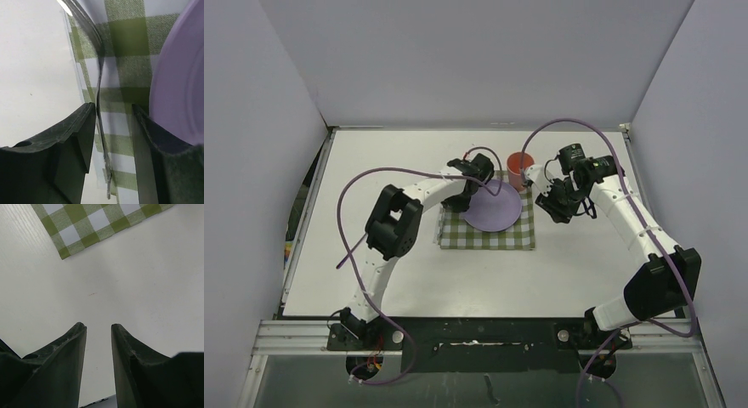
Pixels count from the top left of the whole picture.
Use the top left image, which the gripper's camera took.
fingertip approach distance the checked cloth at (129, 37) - 2 cm
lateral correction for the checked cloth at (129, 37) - right
